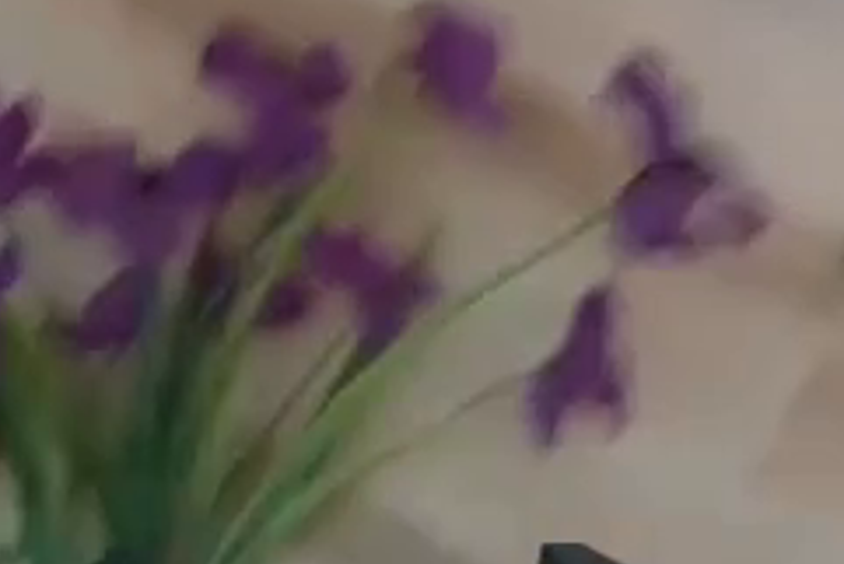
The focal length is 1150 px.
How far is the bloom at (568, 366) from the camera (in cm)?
24.8
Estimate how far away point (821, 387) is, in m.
0.24
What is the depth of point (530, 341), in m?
0.26
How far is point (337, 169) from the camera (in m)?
0.28
